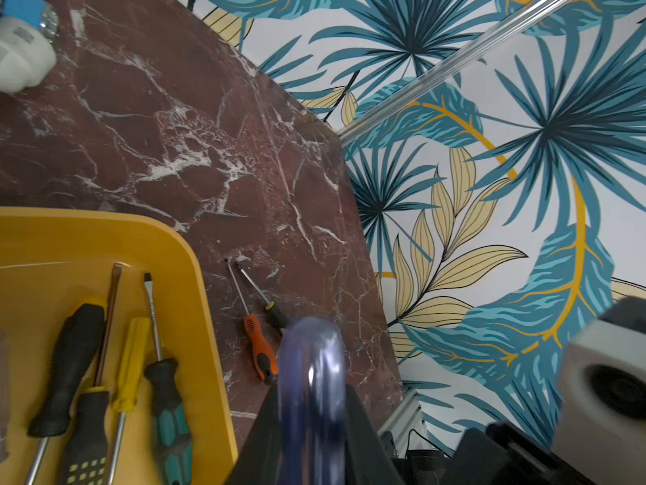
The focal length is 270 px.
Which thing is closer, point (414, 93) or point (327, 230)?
point (327, 230)

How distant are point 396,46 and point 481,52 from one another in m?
0.230

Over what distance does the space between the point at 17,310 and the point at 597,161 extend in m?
0.891

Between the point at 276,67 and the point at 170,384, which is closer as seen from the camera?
the point at 170,384

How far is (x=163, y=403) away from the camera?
8.72 inches

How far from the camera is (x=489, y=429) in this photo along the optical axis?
0.157m

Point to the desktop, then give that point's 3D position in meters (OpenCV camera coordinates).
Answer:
[175,126], at (-0.194, -0.142, 0.345)

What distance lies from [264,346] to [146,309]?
0.142 meters

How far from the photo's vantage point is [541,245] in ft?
2.013

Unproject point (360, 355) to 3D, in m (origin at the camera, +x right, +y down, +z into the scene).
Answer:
(0.075, 0.216, 0.562)

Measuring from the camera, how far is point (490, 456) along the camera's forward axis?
136 millimetres

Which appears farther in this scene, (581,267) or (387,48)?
(387,48)

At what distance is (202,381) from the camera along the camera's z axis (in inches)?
9.11

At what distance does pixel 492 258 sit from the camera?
2.168 feet

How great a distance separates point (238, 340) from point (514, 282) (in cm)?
61.8

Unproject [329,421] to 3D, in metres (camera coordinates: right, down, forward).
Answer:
(0.001, 0.041, 0.067)

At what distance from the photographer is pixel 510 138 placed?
26.13 inches

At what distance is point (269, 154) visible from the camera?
507 mm
